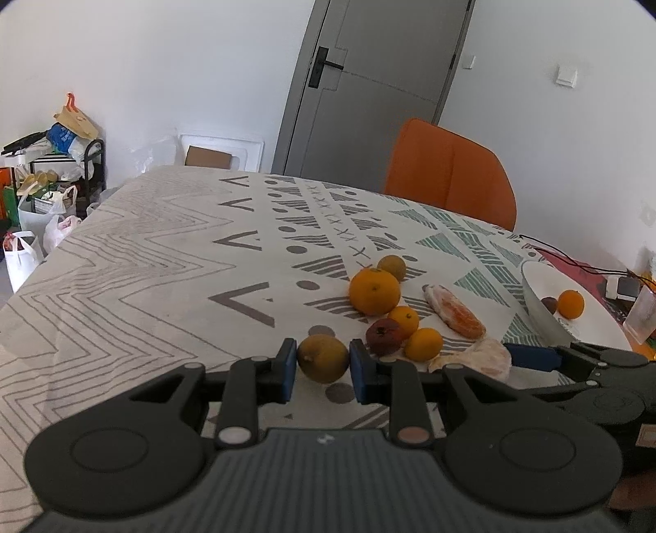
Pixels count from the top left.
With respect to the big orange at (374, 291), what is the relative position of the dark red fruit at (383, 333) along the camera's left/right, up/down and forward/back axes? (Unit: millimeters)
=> right: 3 millimetres; down: 26 millimetres; back: 22 millimetres
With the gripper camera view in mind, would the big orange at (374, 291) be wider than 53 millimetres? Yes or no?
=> no
